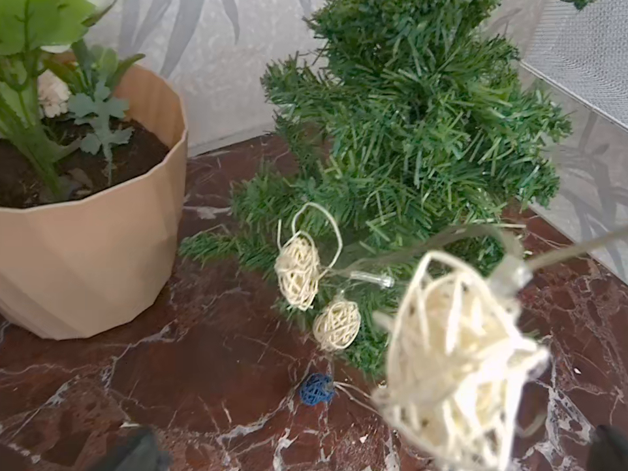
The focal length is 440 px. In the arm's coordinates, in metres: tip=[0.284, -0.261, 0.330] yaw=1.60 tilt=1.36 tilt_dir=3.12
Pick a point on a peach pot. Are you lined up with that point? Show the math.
Peach pot: pixel (76, 242)
Where the gripper would land, going straight down: below the picture
Error right in the picture ≈ -0.178 m
Error up in the picture ≈ 0.181 m
Picture right, in the arm's axes = (cos(yaw), sin(yaw)) = (cos(1.60), sin(1.60)) = (-0.029, 1.000)
Picture up, in the arm's axes = (-sin(yaw), cos(yaw)) = (-1.000, -0.029)
Move = error right × picture right + error up × picture up = -0.178 × (-0.029, 1.000) + 0.181 × (-1.000, -0.029) = (-0.176, -0.183) m
Goal = tip + move = (0.284, -0.261) + (-0.176, -0.183) = (0.108, -0.444) m
Length of the move = √((-0.176)² + (-0.183)²) = 0.254 m
Lined up (within 0.02 m)? 0.254 ≥ 0.02, so no
